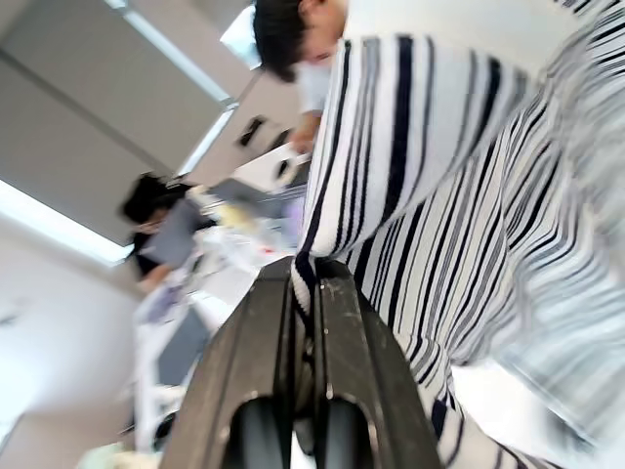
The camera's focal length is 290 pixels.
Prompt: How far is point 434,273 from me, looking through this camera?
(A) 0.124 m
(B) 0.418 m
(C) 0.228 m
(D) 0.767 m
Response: A

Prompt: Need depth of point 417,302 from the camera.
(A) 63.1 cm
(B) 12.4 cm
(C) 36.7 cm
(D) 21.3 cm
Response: B

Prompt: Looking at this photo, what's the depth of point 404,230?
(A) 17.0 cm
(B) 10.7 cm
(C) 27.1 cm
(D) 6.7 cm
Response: B

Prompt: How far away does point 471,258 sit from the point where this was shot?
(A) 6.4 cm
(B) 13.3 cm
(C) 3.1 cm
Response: B

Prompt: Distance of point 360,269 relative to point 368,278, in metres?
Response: 0.006 m

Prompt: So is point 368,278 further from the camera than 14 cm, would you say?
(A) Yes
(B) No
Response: B

